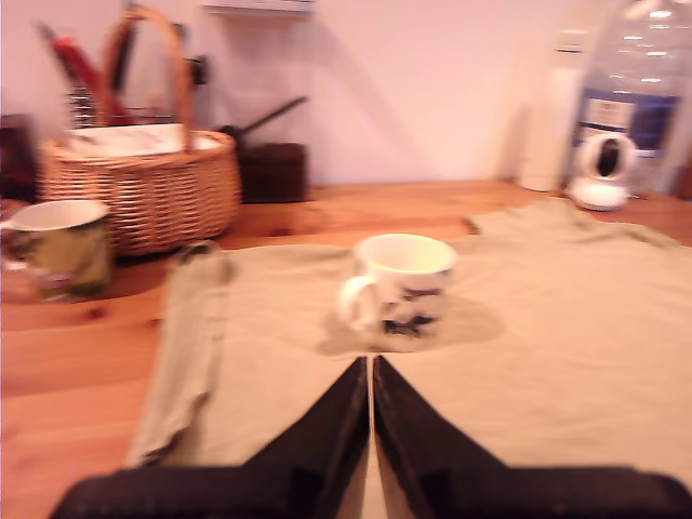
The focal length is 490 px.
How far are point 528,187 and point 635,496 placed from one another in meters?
0.895

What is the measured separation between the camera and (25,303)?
1.476 feet

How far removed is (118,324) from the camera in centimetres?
42.0

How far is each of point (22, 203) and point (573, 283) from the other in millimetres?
737

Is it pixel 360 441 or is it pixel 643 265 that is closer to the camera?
pixel 360 441

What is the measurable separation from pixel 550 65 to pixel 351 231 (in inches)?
20.29

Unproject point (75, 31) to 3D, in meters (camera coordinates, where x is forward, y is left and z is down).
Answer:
(0.719, 0.403, -0.342)

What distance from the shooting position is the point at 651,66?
75.0 cm

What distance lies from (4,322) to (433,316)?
36.7 centimetres

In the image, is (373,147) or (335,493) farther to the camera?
(373,147)

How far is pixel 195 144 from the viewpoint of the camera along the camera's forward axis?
575 mm

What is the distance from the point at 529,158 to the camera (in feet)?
2.882

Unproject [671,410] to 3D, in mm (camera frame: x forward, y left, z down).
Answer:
(351, -231, 105)

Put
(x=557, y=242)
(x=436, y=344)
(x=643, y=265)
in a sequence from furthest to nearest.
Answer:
(x=557, y=242), (x=643, y=265), (x=436, y=344)

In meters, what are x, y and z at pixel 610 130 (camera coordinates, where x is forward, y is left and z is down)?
(0.790, -0.420, -0.216)

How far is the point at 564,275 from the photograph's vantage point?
1.747ft

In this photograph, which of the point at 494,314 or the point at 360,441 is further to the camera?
the point at 494,314

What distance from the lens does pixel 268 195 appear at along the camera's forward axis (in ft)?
2.507

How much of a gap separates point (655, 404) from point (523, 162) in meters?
0.618

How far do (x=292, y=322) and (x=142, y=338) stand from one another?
4.86 inches

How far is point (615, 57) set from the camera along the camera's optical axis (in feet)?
2.551

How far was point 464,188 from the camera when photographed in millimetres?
803

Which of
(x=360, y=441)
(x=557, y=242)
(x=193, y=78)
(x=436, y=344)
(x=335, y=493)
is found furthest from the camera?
(x=193, y=78)
